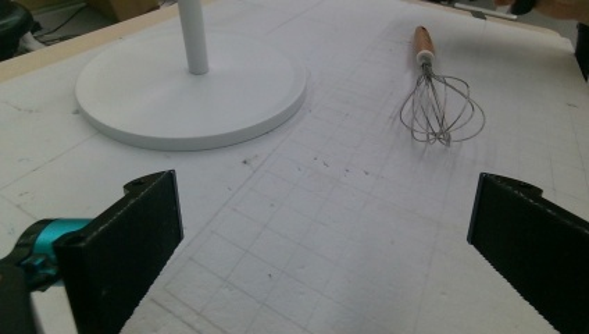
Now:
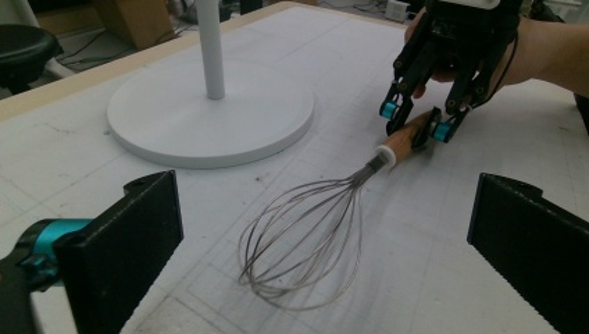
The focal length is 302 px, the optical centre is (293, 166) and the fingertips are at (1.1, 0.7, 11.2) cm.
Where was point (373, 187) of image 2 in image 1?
[371, 170]
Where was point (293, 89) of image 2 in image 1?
[284, 63]
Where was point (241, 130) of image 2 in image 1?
[226, 107]
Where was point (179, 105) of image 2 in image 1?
[158, 80]
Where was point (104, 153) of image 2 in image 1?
[72, 135]
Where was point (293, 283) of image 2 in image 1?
[285, 278]
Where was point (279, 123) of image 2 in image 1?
[269, 99]
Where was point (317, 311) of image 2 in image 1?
[311, 309]
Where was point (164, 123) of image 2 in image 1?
[140, 100]
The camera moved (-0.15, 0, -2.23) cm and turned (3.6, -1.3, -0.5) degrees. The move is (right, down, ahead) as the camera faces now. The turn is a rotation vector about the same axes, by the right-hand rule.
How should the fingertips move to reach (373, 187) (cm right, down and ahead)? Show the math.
In image 1: (371, 170)
Lens distortion: small
Without the rotation = (371, 170) rotated by (-3.6, 1.3, 0.5) degrees = (378, 190)
Parallax in x = 378 - 373 = 5 px, too small to triangulate
Estimated depth ≈ 24.3 cm
Right of the camera = (x - centre x) * depth / focal length = (373 - 293) * 24.3 / 302 = 6.4 cm
Down from the camera = (y - centre y) * depth / focal length = (187 - 166) * 24.3 / 302 = 1.7 cm
From the fingertips = (right, down, depth) - fingertips = (6.4, 1.7, 24.3) - (1.1, 0.7, 11.2) = (5.3, 1.0, 13.1) cm
Between the fingers? no
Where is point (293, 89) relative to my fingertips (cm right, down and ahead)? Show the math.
In image 1: (284, 63)
Lens distortion: small
Without the rotation = (284, 63) rotated by (-3.6, 1.3, 0.5) degrees = (292, 84)
Parallax in y = 84 - 89 = -5 px, too small to triangulate
Estimated depth ≈ 34.2 cm
Right of the camera = (x - centre x) * depth / focal length = (293 - 293) * 34.2 / 302 = 0.0 cm
Down from the camera = (y - centre y) * depth / focal length = (89 - 166) * 34.2 / 302 = -8.7 cm
From the fingertips = (right, down, depth) - fingertips = (0.0, -8.7, 34.2) - (1.1, 0.7, 11.2) = (-1.1, -9.4, 23.0) cm
Between the fingers? no
